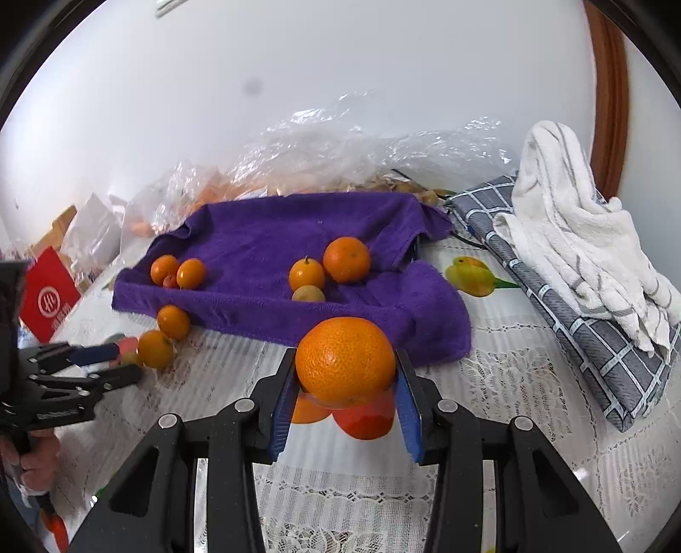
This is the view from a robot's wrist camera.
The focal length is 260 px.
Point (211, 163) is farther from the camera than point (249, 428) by thirty-six centimetres.
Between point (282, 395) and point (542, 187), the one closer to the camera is point (282, 395).
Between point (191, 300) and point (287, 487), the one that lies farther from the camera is point (191, 300).
